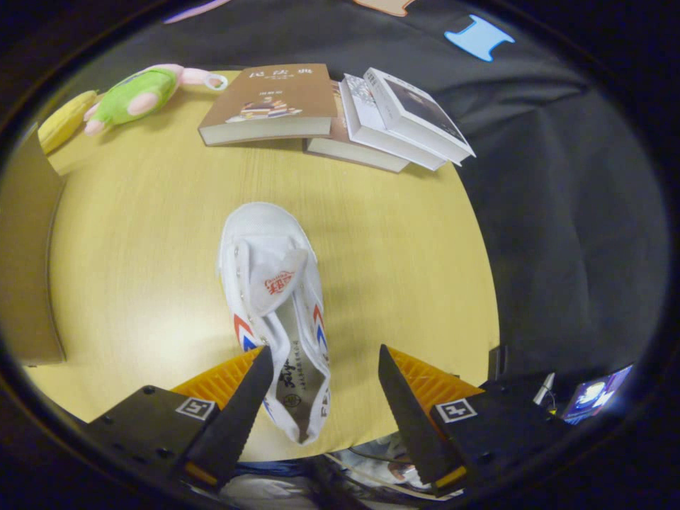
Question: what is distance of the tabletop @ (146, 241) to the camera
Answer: I'd say 186mm.

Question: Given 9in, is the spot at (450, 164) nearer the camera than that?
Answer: No.

